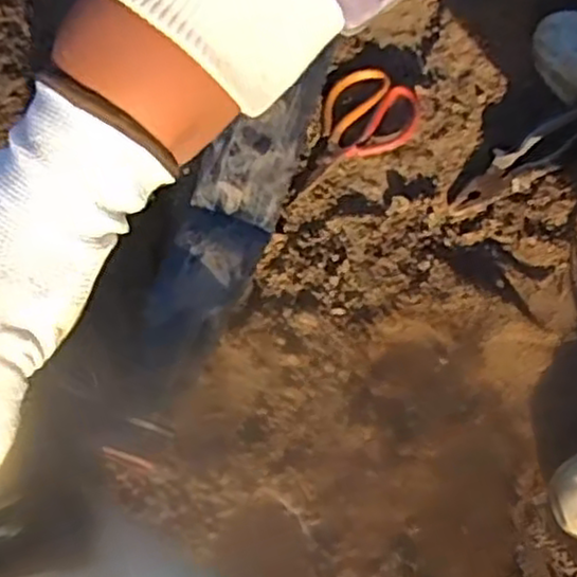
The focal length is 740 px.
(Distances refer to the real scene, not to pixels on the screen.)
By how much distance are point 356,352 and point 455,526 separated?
20.4 centimetres

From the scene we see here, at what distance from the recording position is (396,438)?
2.407 ft

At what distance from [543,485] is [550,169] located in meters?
0.352

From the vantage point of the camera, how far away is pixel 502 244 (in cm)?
80.0

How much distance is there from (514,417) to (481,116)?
0.355 meters

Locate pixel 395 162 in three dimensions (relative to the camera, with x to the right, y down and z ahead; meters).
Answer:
(0.124, -0.136, 0.839)

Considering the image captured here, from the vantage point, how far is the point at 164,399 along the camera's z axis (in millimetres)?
753

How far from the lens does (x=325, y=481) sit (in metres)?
0.703

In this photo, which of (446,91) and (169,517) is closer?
(169,517)

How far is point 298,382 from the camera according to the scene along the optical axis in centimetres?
75.3

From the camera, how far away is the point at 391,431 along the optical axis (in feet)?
2.413

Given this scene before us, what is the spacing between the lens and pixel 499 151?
82.7 cm

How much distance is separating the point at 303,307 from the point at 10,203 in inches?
19.86

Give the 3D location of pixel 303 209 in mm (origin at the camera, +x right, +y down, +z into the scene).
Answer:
(21, -82, 833)

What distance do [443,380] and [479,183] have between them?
229mm

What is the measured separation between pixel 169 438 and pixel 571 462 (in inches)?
15.66

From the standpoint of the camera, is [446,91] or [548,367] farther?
[446,91]

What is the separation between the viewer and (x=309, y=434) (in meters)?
0.732

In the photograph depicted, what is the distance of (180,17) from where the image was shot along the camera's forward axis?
298mm

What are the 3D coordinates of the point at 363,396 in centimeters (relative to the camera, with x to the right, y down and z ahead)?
(8.0, 11.3, 74.5)
